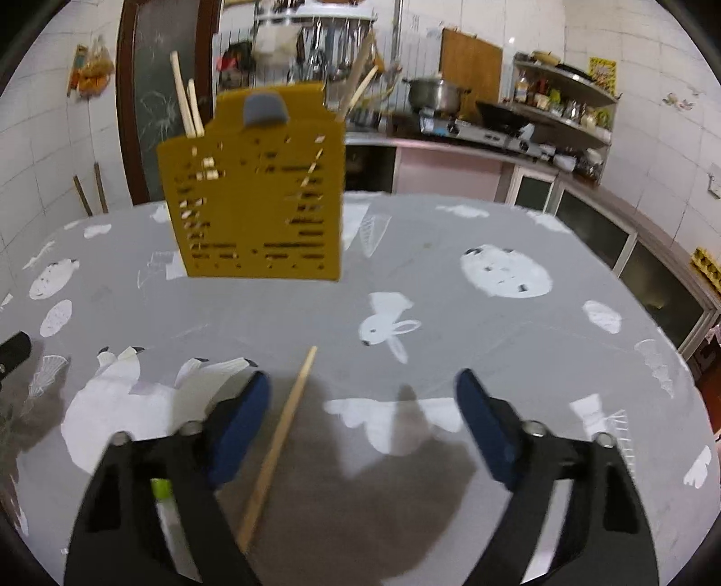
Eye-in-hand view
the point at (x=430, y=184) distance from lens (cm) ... 106.1
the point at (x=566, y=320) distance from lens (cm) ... 21.1
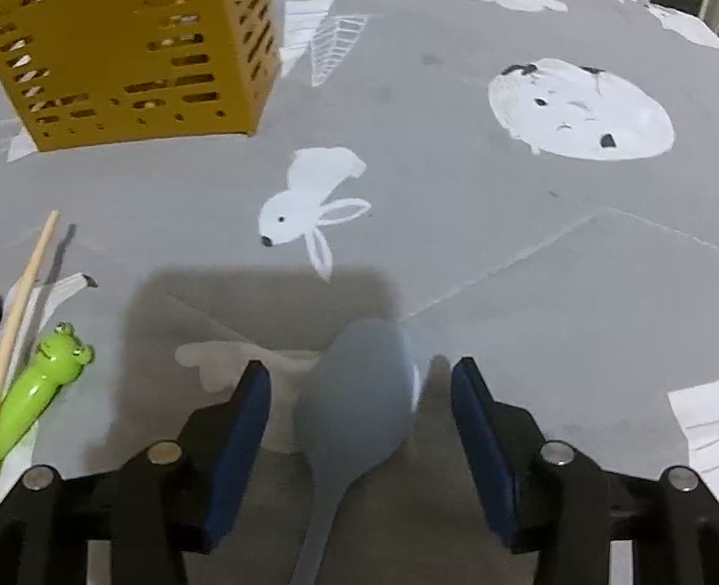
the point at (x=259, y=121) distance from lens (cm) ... 20.7
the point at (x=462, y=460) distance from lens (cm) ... 12.2
